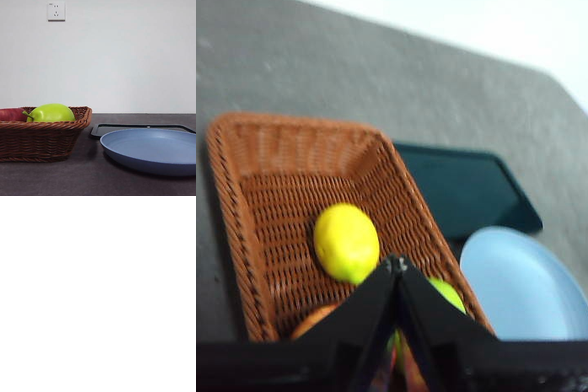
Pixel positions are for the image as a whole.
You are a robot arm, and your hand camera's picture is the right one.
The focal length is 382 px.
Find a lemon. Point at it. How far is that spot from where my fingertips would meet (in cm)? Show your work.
Where the fingertips would meet: pixel (396, 267), depth: about 13.3 cm
Lemon: pixel (346, 243), depth: about 32.6 cm
Ahead = object depth - fingertip depth = 32.6 - 13.3 = 19.3 cm
Right of the fingertips: about -4.2 cm
Down from the fingertips: about 1.8 cm
Straight-line distance = sqrt(ahead^2 + right^2 + down^2) = sqrt(19.3^2 + (-4.2)^2 + 1.8^2) = 19.8 cm
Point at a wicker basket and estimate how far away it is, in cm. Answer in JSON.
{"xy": [248, 181], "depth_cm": 37.8}
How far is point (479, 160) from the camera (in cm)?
62.7
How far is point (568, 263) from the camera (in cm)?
57.2
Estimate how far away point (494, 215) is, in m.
0.553
